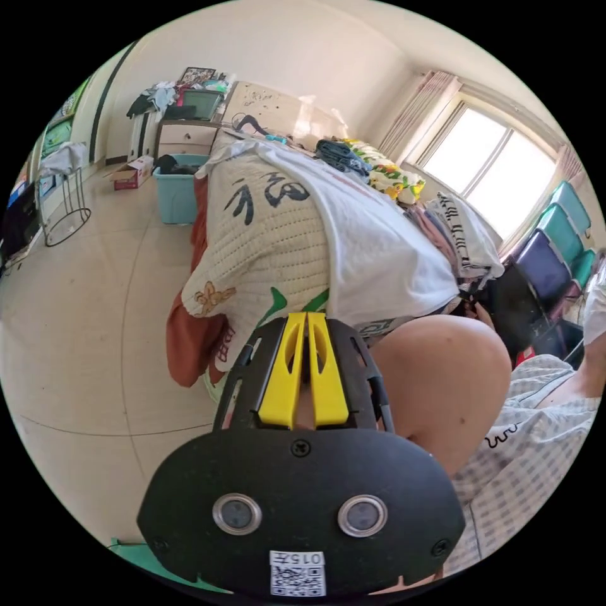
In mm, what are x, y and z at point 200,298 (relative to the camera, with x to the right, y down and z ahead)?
(-151, -14, 231)

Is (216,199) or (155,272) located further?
(155,272)

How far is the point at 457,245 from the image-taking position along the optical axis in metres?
0.660

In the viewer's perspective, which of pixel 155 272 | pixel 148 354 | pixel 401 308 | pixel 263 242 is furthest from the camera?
pixel 155 272

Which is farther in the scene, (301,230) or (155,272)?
(155,272)

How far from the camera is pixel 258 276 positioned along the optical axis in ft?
0.727

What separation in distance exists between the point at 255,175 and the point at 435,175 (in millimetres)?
3165

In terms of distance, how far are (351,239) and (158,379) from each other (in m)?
0.721

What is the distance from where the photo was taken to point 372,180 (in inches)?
59.89

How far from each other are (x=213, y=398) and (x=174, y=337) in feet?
1.190

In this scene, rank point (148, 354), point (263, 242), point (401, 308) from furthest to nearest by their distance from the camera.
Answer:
1. point (148, 354)
2. point (401, 308)
3. point (263, 242)

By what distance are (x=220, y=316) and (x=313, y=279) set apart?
0.667 ft

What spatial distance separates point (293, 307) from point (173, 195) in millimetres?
1103

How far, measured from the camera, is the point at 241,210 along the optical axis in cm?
21.1

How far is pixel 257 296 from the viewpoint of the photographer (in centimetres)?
23.9

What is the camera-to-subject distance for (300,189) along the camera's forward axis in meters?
0.220

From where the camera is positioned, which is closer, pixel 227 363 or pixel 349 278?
pixel 349 278

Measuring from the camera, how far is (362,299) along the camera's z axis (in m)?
0.248

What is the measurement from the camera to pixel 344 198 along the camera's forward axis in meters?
0.255

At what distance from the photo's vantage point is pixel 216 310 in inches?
10.64

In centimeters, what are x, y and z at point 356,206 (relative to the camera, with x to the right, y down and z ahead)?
(8.4, -16.5, 25.4)

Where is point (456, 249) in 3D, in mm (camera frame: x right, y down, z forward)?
(772, -302, 670)

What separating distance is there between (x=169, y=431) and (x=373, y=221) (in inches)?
31.28
